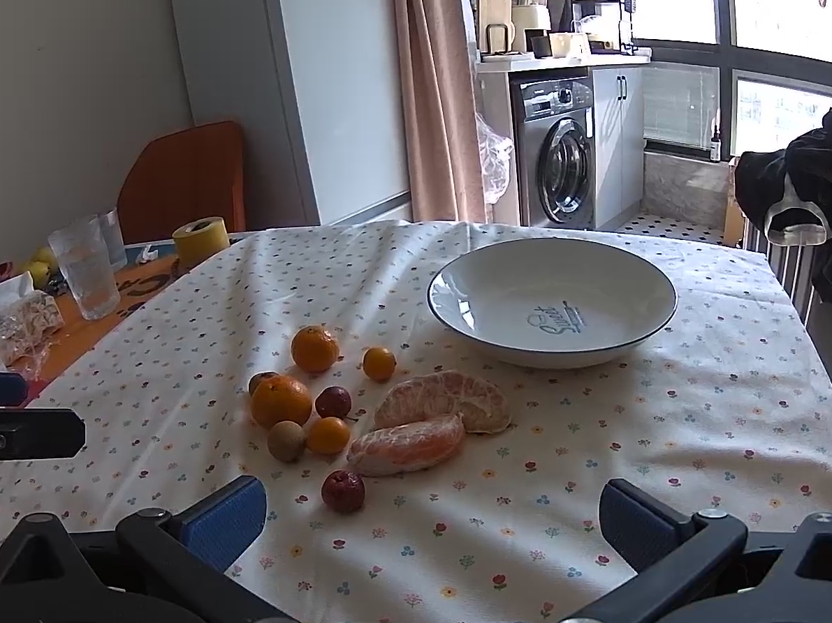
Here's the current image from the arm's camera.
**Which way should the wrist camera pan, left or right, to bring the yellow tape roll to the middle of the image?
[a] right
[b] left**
b

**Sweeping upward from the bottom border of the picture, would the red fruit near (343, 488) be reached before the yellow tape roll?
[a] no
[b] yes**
b

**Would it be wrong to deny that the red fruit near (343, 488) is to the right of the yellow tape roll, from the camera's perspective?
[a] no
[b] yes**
b

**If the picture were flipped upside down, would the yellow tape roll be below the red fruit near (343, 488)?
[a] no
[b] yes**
b

